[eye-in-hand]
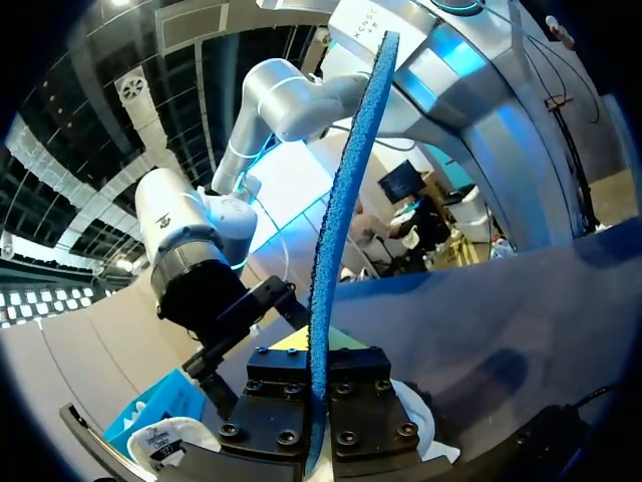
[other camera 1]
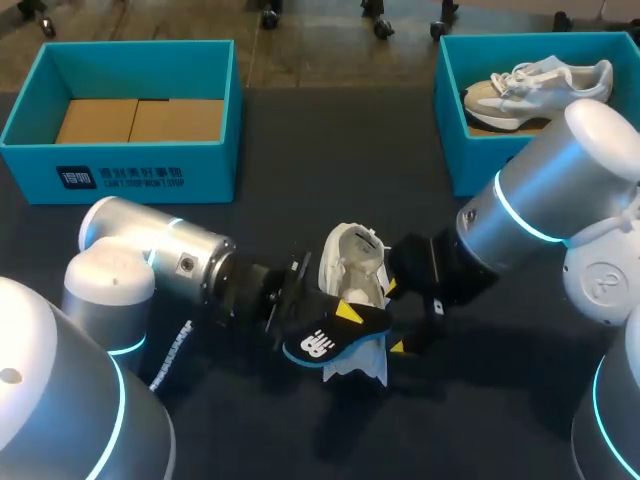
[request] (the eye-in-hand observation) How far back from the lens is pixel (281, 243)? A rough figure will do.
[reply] 7 ft
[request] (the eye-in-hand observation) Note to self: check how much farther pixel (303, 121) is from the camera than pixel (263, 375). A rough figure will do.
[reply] 1 ft
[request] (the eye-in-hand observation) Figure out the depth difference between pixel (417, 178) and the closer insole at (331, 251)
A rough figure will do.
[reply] 7 ft
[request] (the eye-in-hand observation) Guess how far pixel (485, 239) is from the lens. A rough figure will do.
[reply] 5 ft
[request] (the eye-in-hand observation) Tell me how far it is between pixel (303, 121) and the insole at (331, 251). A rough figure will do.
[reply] 1 ft
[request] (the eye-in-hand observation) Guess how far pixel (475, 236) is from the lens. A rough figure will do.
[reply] 5 ft
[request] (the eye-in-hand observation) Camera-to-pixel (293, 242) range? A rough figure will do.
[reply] 7 ft
